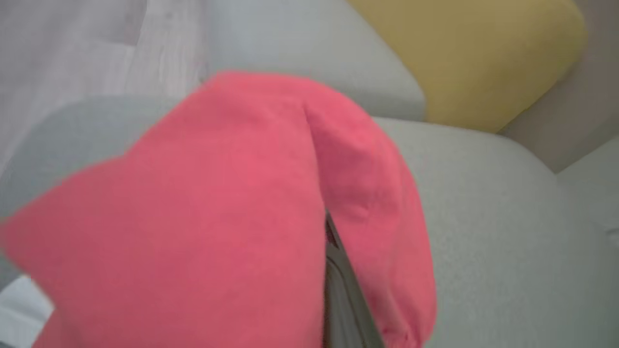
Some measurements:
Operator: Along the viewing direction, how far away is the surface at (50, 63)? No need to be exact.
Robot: 81 cm
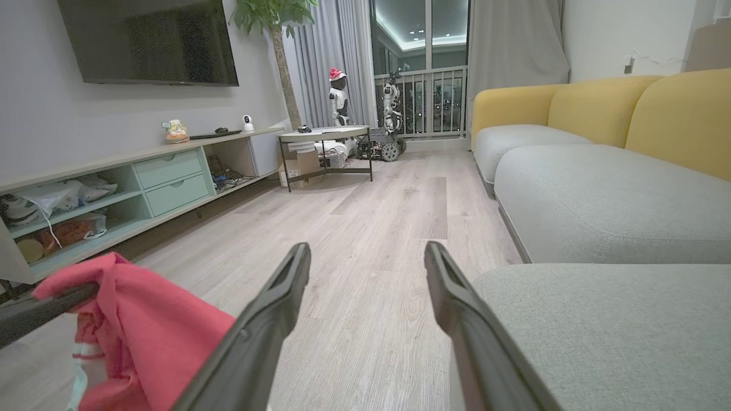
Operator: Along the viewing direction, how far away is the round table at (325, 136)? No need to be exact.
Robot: 226 cm
